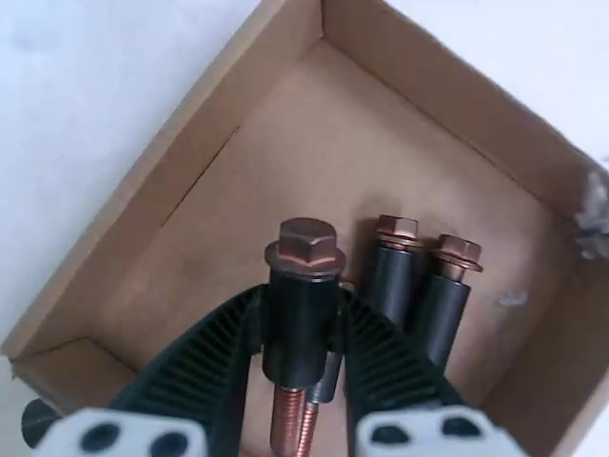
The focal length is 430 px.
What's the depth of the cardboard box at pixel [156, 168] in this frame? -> ~13.6 cm
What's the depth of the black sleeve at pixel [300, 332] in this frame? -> ~12.0 cm
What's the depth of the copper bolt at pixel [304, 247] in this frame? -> ~11.5 cm
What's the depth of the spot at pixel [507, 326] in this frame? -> ~17.9 cm
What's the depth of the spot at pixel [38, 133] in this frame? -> ~18.4 cm
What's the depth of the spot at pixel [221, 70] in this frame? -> ~13.5 cm
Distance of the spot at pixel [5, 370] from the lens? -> ~17.8 cm
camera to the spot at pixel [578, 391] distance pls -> ~14.2 cm
